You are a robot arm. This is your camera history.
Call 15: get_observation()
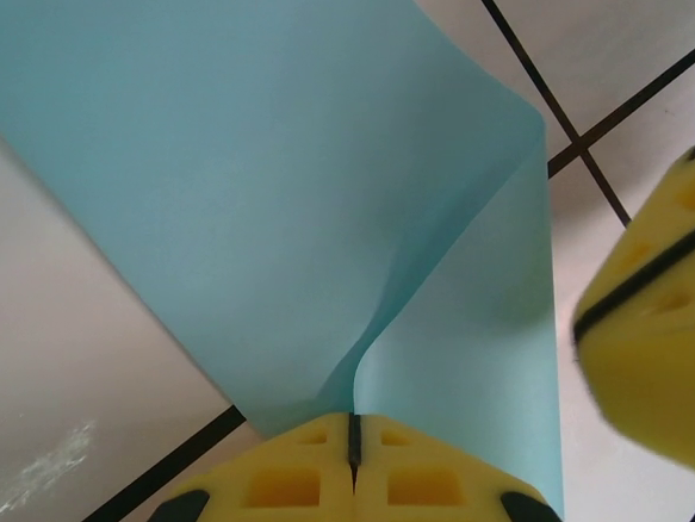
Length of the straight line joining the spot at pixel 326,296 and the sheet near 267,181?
2.7 cm
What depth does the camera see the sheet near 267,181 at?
10.1 cm
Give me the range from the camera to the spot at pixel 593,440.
11.9 cm
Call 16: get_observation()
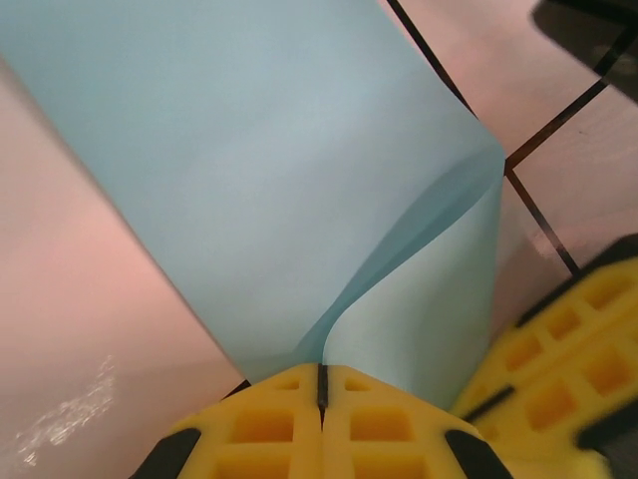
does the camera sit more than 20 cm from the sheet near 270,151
no
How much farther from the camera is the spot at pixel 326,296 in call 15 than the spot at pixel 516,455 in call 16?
2.8 cm
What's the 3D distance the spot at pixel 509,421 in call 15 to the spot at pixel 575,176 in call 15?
7.0 cm
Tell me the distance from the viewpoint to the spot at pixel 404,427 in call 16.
7.0 cm
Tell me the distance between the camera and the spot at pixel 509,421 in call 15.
11.1 cm
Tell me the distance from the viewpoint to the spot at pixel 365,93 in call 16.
11.8 cm
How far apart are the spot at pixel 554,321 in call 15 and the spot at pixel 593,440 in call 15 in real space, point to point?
3.2 cm
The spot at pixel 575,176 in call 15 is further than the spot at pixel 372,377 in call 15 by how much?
3.1 cm
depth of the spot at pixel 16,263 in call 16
8.2 cm
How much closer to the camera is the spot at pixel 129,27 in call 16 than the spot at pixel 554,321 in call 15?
2.3 cm
